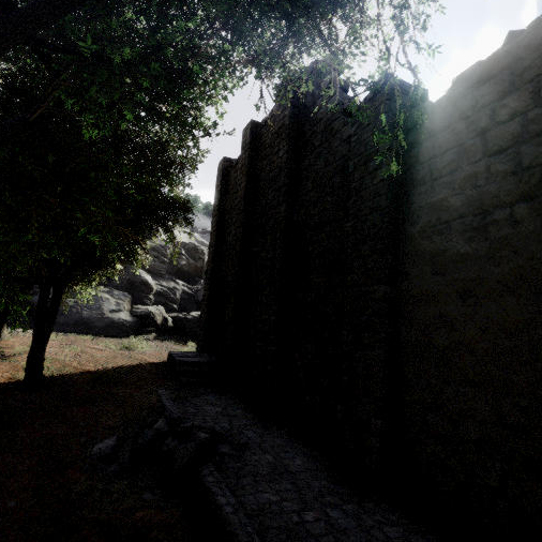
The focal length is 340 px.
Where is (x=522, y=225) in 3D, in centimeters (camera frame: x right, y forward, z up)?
(377, 538, 70)

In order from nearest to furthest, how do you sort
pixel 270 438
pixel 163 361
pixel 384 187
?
pixel 384 187 → pixel 270 438 → pixel 163 361

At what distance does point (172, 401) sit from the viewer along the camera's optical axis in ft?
39.5

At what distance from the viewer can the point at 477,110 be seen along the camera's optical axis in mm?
6244

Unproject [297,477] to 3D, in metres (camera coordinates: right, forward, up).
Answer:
(0.51, 7.36, -4.22)

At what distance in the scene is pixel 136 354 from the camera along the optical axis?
19.2 m

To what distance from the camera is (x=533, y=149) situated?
5.32 metres

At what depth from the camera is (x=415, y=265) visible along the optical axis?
7.13 m

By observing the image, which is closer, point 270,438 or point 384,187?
point 384,187

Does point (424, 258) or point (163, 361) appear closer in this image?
point (424, 258)

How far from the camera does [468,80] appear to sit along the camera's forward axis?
6.44m

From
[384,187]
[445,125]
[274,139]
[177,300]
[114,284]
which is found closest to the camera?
[445,125]

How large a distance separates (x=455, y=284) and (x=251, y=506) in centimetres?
520

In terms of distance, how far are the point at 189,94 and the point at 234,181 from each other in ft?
56.0

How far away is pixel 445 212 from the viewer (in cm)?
662

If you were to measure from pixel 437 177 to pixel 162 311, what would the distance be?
24.7 metres

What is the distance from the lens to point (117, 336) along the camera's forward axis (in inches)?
937

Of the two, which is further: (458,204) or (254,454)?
(254,454)

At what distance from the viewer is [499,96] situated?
5889 millimetres

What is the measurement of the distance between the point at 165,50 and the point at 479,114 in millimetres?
5754

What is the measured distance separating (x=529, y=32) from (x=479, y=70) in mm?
835

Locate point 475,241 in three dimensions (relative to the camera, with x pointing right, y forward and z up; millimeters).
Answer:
(3451, 6041, 519)

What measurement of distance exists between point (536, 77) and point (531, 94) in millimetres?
262
